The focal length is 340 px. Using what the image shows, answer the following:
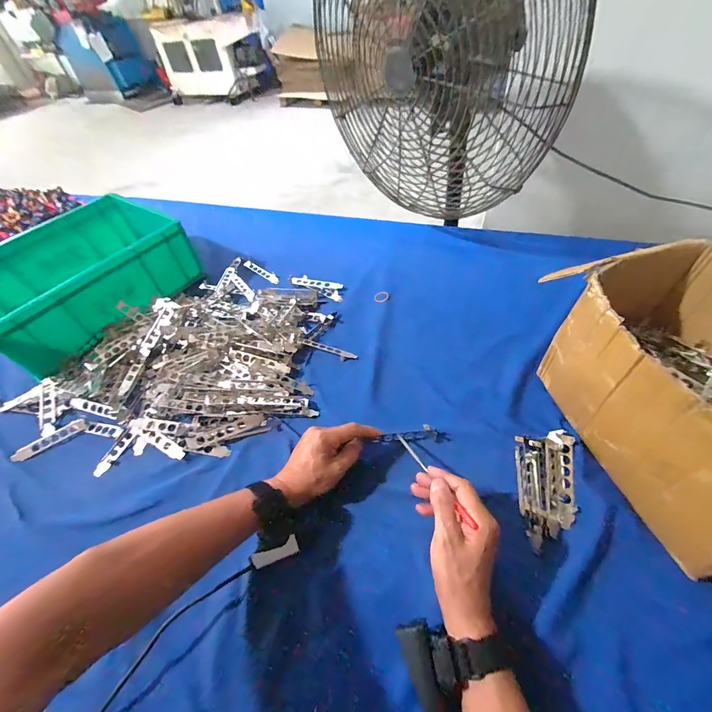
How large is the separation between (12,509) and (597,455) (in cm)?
82.8

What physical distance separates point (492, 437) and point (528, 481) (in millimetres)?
78

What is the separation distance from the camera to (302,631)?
38.1 cm

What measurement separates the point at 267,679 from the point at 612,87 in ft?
4.730

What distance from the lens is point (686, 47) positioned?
0.806 metres

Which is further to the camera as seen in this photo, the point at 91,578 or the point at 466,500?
the point at 466,500

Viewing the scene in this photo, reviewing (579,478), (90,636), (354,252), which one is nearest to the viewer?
(90,636)

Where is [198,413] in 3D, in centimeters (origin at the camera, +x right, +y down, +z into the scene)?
(-25.9, 9.5, 56.1)

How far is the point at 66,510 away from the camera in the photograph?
0.490 metres

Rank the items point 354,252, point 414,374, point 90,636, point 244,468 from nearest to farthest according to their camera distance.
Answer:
point 90,636, point 244,468, point 414,374, point 354,252

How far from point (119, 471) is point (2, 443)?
0.831 ft

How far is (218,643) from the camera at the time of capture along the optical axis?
375 mm

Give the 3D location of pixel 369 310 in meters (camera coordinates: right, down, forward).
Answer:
(0.027, -0.093, 0.706)

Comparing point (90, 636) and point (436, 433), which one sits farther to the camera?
point (436, 433)

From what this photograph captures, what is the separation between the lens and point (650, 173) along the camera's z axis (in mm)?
977

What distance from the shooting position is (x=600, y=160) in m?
1.033

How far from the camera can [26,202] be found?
1.249 metres

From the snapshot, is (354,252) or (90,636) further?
(354,252)

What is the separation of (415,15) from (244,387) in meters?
0.646

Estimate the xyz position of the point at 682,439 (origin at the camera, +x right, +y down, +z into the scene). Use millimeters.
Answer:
(308, 79, 323)

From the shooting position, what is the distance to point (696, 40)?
790 mm

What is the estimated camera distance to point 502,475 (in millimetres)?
460

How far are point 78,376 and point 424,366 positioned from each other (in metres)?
0.642
